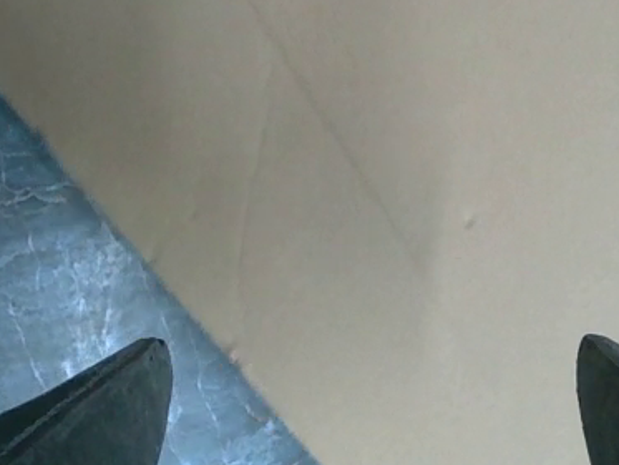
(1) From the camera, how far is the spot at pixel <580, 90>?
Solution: 26.2 cm
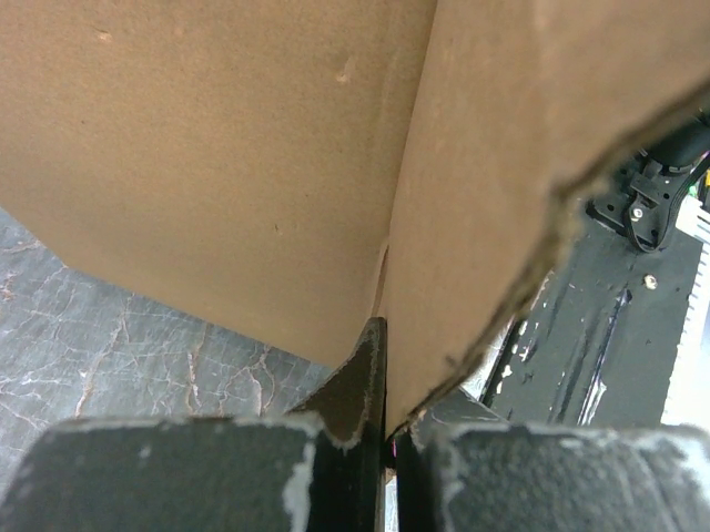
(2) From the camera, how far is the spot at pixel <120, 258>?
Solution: 24.9 cm
